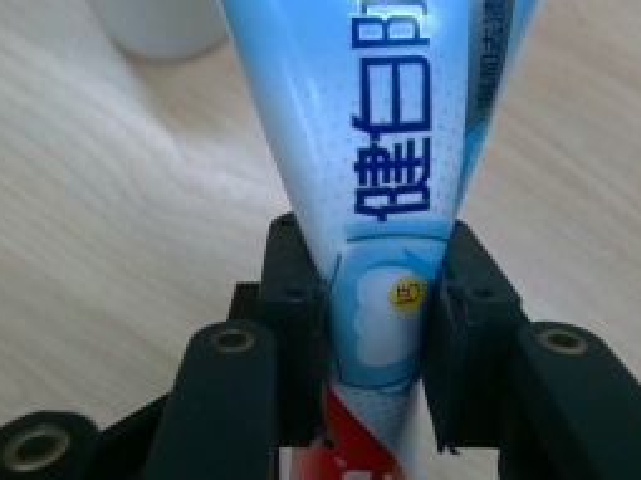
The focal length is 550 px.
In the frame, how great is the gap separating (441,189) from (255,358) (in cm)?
3.5

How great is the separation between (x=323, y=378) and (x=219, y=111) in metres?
0.186

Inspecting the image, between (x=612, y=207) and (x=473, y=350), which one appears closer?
(x=473, y=350)

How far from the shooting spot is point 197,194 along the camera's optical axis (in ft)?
0.785

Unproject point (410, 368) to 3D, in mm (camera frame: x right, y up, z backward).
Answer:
(15, -21, -89)

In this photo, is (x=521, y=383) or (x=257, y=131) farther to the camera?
(x=257, y=131)

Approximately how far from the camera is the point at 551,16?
0.858ft

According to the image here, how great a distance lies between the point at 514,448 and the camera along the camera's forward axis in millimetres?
74

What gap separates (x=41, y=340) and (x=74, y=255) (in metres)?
0.037

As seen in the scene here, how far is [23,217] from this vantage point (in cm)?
23.3

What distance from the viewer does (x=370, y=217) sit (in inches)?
3.06

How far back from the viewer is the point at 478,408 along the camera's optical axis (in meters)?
0.078

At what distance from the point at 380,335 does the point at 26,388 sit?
0.635 feet

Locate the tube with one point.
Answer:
[375, 106]

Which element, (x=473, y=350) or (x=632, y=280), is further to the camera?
(x=632, y=280)

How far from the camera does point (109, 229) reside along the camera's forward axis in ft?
0.770

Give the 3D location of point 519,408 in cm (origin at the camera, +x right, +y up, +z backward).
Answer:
(2.6, -2.2, -7.3)

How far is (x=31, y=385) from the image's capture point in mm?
222
